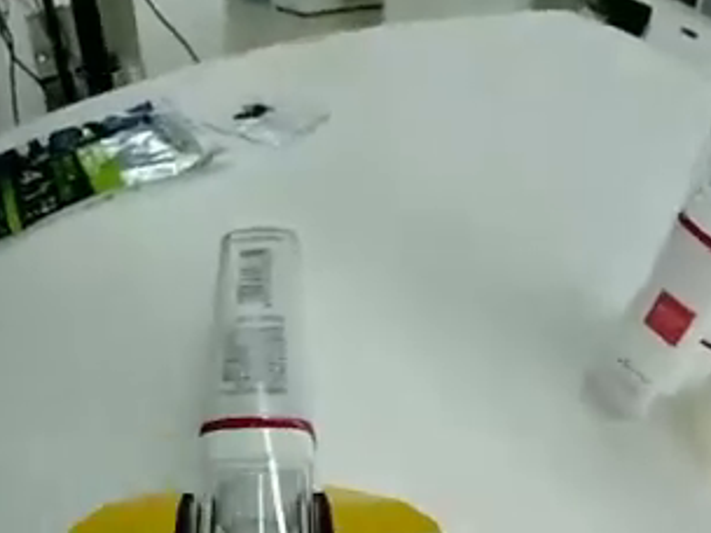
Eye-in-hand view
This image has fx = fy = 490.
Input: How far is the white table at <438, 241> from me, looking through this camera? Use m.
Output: Looks like 0.238 m.
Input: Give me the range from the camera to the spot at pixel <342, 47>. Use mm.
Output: That's 461 mm.
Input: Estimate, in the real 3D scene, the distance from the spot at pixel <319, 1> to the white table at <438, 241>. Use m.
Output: 3.635 m
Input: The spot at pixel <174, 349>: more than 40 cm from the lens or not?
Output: no
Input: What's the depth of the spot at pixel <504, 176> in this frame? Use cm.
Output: That's 29.2 cm.
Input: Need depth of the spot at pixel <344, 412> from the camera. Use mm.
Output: Approximately 163 mm.
